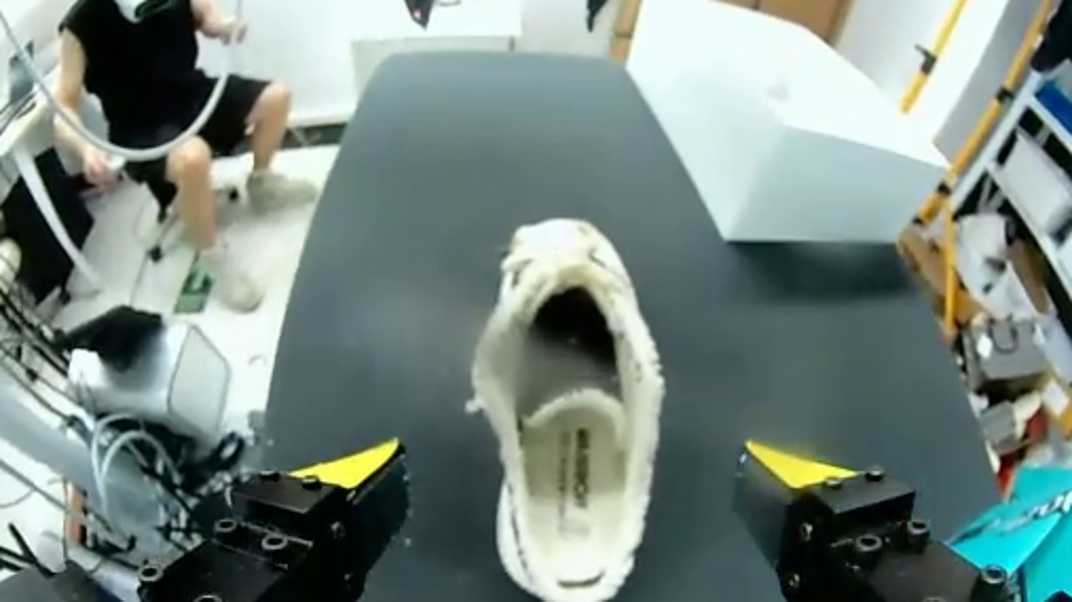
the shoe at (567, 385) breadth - 8.9 centimetres.
